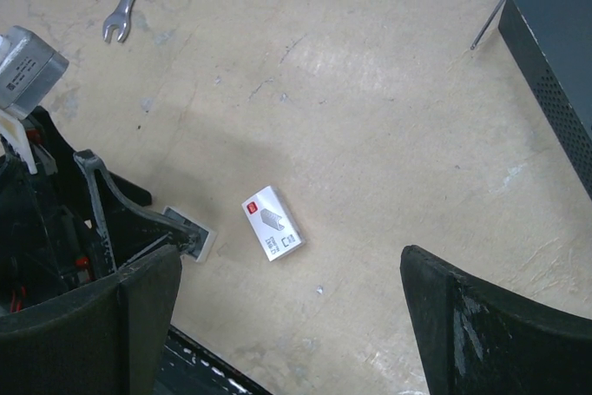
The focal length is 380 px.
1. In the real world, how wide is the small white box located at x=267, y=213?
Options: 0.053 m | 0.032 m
0.032 m
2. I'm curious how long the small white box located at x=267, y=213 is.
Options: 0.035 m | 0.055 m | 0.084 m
0.055 m
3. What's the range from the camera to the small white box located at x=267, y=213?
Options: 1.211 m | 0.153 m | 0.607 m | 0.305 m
0.305 m
